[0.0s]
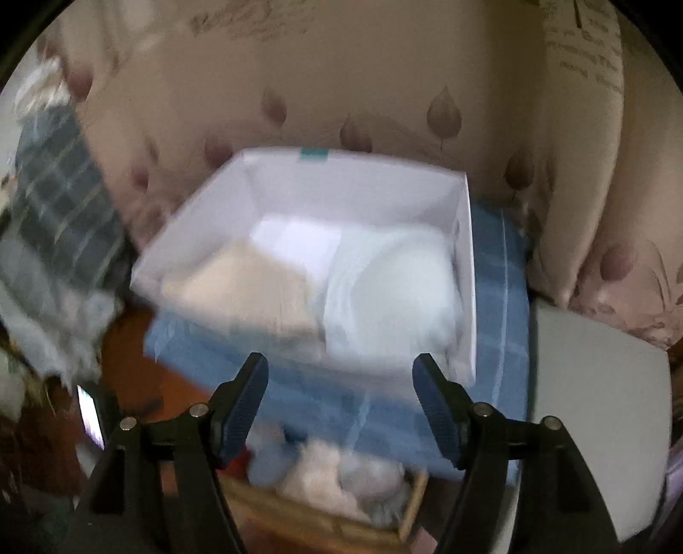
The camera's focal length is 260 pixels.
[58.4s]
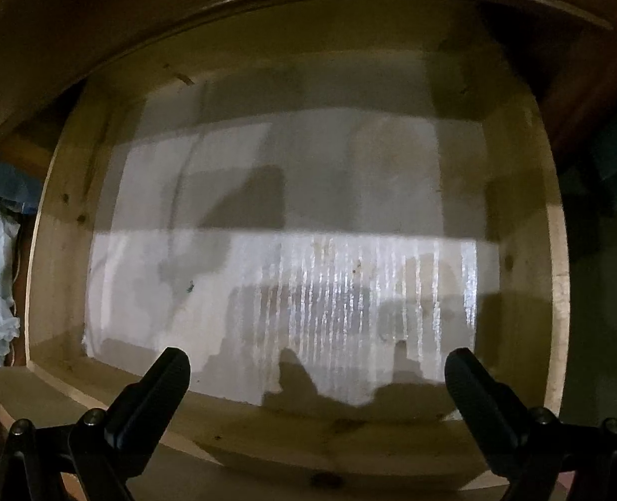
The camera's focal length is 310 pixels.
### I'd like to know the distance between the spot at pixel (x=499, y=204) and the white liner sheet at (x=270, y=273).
~15.8 centimetres.

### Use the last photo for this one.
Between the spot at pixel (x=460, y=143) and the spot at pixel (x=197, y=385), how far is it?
~25.8 centimetres.

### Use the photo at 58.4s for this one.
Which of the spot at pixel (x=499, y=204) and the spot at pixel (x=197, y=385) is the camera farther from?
The spot at pixel (x=197, y=385).

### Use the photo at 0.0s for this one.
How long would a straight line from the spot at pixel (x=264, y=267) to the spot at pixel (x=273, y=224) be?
~13.2 centimetres.

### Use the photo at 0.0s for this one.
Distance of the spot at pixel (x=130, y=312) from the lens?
~92.8 centimetres.

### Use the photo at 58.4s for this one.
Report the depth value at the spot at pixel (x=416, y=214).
~18.9 centimetres.

